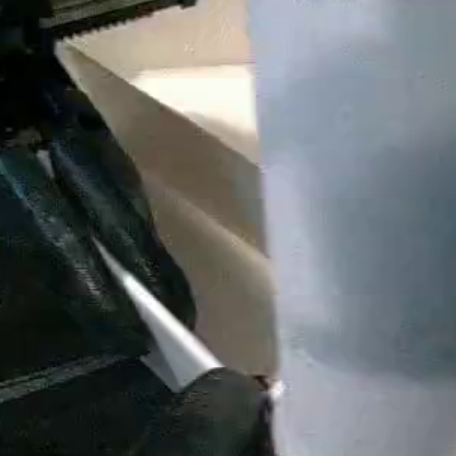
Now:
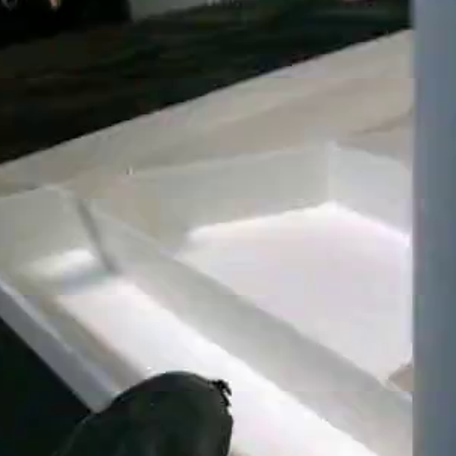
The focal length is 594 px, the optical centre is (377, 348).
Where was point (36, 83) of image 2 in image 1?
out of view
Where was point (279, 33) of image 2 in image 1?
out of view
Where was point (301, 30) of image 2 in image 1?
out of view
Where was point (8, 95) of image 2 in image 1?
out of view
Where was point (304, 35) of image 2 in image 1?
out of view
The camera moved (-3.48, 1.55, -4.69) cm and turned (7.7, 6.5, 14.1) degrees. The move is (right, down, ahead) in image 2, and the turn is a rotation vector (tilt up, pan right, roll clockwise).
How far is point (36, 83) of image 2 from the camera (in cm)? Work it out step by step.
Match in image 1: out of view, so can't triangulate
Depth ≈ 55.5 cm
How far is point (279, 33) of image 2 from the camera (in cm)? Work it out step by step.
Match in image 1: out of view, so can't triangulate
Depth ≈ 63.5 cm
